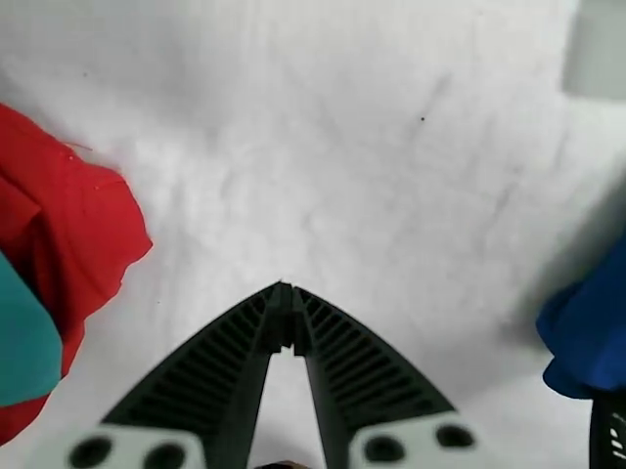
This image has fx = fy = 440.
For this image, determine the depth of pixel (471, 110). No need to be exact.
15 cm
which of pixel (430, 429) and pixel (573, 136) does the camera see from farther away
pixel (573, 136)
Between pixel (57, 34) and pixel (465, 265), which is nearer the lens?
pixel (57, 34)
What's the range from the camera to pixel (480, 82)? No need to be exact.
14 cm
What's the depth of pixel (393, 50) in this frame? No need to be exact.
14 cm
How far is pixel (471, 110) to pixel (465, 265)? No need to be exact.
7 cm
